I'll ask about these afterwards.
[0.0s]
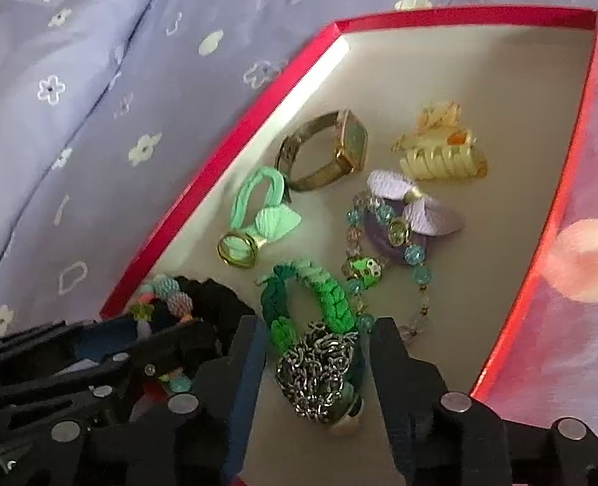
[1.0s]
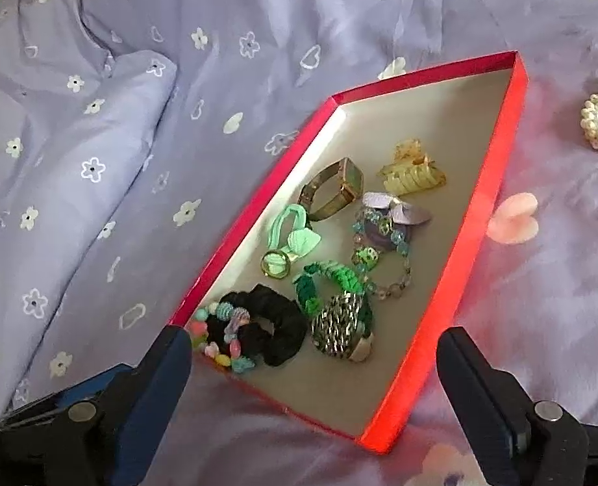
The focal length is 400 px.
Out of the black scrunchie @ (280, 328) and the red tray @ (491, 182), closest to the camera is the red tray.
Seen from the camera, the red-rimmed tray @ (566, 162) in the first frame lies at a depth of 11.8 cm.
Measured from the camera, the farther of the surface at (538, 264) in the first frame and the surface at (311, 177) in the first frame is the surface at (311, 177) in the first frame.
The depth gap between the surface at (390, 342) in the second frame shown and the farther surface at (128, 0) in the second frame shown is 44.3 cm.
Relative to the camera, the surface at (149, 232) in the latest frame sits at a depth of 50.7 cm.
